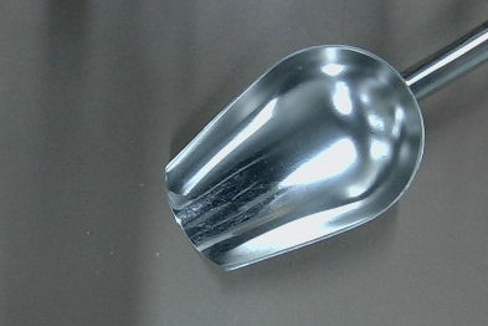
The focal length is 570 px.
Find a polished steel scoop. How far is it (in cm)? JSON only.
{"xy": [299, 161], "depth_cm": 32.5}
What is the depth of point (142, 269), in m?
0.349
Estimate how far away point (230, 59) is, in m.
0.346
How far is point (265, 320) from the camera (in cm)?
34.9
